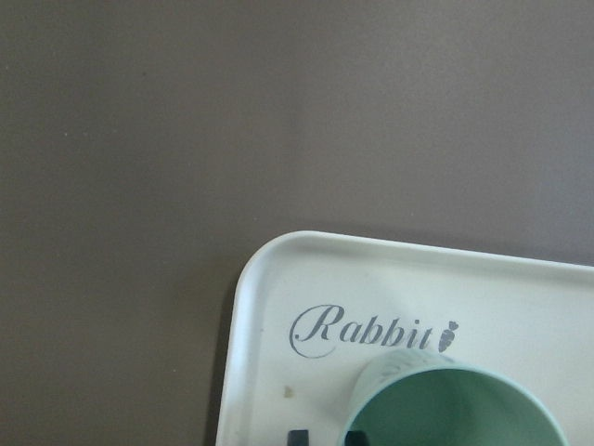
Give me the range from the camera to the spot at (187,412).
21cm
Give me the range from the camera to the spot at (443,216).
23cm
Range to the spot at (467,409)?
22cm
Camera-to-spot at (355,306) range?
22cm
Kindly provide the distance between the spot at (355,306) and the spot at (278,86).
12cm
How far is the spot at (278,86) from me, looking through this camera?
23cm
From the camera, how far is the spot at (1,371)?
20cm
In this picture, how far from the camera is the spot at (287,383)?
22cm
